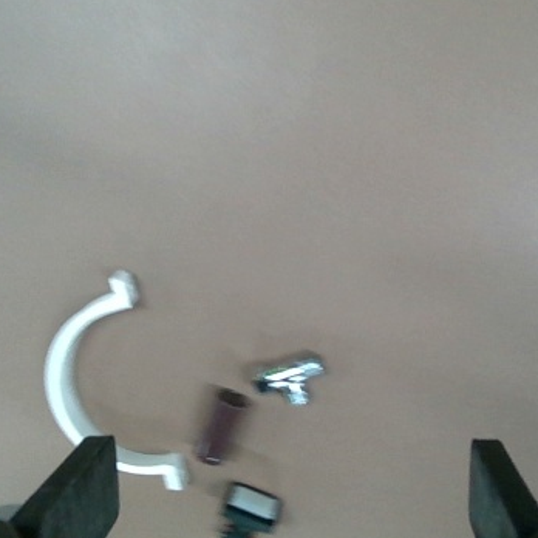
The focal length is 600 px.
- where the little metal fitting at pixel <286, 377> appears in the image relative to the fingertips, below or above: above
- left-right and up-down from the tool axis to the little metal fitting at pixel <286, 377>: 2.8 centimeters left and 8.2 centimeters down
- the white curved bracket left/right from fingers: 22.1 centimeters left
